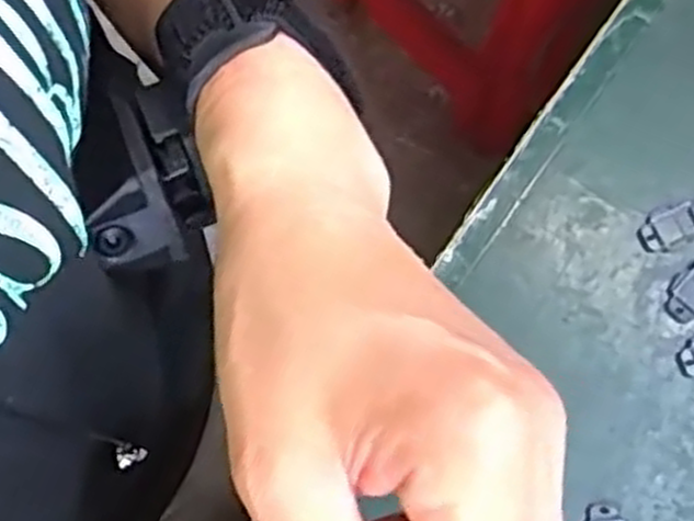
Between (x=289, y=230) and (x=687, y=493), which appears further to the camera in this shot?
(x=687, y=493)

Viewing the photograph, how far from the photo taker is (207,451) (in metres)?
0.44

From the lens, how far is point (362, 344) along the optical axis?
0.575 ft

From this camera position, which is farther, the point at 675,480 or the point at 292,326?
the point at 675,480

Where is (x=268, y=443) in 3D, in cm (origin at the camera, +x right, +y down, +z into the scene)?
(-1.6, 3.8, 18.1)

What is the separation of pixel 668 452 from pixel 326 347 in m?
0.20

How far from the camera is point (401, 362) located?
0.17 metres

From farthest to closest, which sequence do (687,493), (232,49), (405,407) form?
1. (687,493)
2. (232,49)
3. (405,407)

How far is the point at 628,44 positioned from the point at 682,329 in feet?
0.38

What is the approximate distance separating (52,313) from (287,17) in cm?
10.1

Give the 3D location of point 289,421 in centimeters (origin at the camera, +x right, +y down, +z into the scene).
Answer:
(-1.2, 3.3, 18.0)

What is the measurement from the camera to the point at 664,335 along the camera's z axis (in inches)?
13.05

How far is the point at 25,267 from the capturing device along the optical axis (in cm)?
20.3

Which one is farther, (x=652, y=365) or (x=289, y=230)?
(x=652, y=365)

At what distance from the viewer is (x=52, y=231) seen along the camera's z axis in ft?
0.67

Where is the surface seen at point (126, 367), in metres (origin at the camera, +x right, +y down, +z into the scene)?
(-0.073, 0.036, 0.287)

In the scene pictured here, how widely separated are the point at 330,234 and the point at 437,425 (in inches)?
2.18

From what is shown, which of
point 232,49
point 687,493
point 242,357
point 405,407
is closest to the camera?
point 405,407

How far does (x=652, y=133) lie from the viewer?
34.6 cm

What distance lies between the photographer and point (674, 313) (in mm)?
333

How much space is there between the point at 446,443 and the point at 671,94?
0.783 feet

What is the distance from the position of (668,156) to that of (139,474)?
253mm

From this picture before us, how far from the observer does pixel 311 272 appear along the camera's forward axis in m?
0.19
